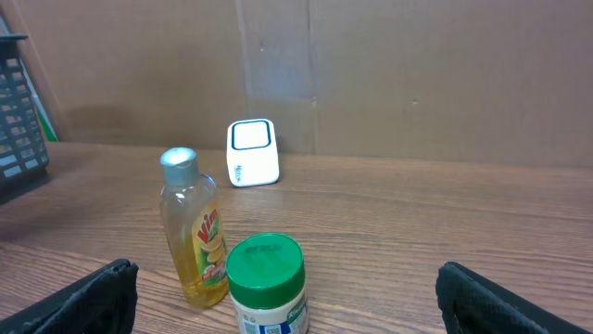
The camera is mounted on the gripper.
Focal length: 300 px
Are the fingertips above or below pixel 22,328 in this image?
The fingertips appear above pixel 22,328 in the image.
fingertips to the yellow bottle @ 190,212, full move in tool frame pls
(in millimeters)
The gripper should go 94 millimetres left, 79 millimetres down and 154 millimetres forward.
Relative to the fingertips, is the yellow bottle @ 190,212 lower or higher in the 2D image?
In the 2D image, the yellow bottle @ 190,212 appears higher than the fingertips.
